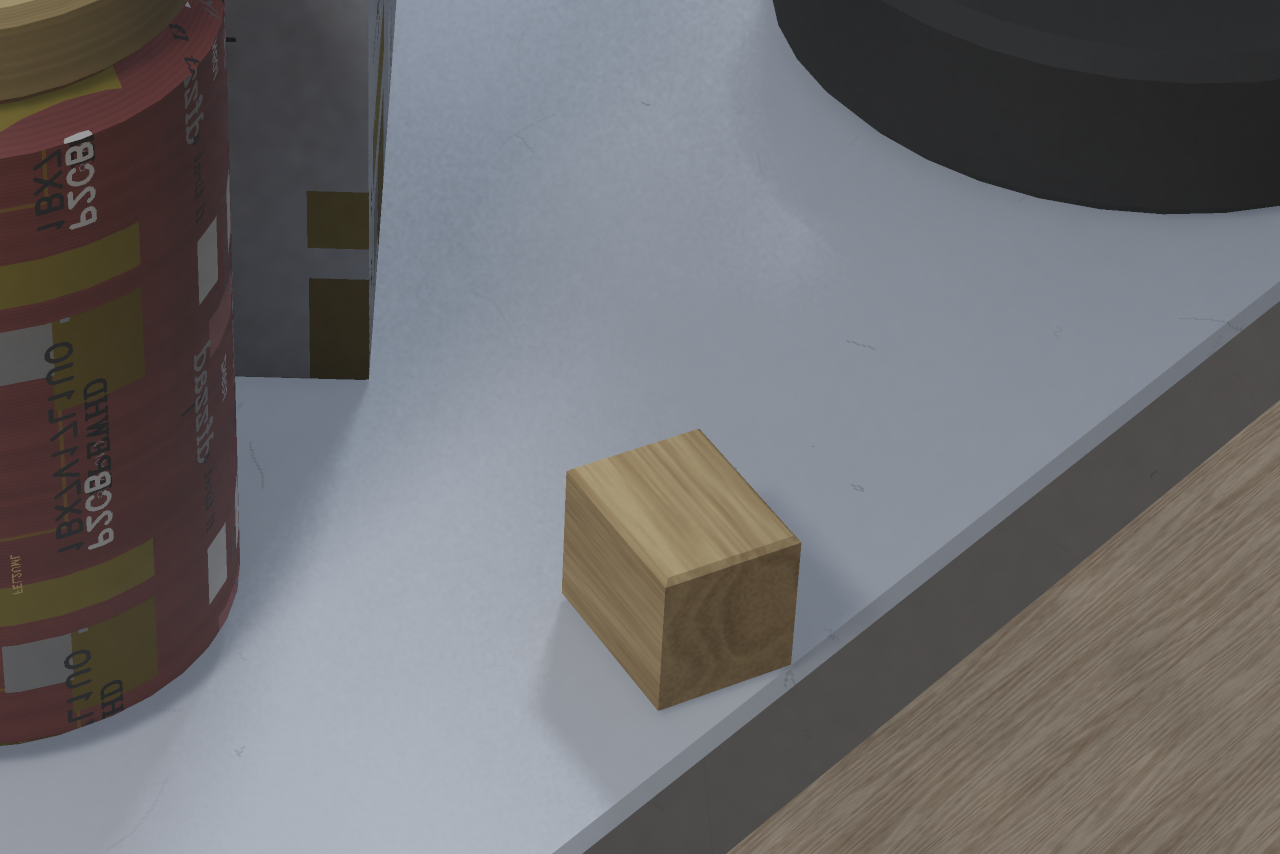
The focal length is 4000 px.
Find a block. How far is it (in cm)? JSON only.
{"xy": [680, 568], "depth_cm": 60.1}
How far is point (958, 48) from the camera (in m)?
0.71
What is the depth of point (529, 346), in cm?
68.8
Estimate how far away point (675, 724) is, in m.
0.61
